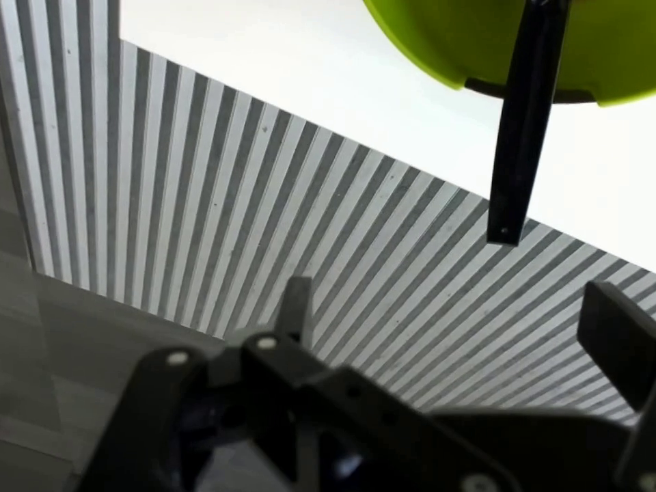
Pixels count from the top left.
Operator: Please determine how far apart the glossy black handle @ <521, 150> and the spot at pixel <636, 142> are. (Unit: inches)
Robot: Close to 6.4in.
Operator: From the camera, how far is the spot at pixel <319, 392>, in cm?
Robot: Depth: 9.1cm.
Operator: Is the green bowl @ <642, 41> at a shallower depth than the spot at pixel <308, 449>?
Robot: no
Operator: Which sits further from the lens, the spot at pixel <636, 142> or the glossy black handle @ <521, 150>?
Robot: The spot at pixel <636, 142> lies farther out.
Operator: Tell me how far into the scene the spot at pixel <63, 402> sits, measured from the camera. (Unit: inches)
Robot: Maybe 127.4in.
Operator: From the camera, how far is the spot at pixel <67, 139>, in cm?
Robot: Close to 44.8cm.
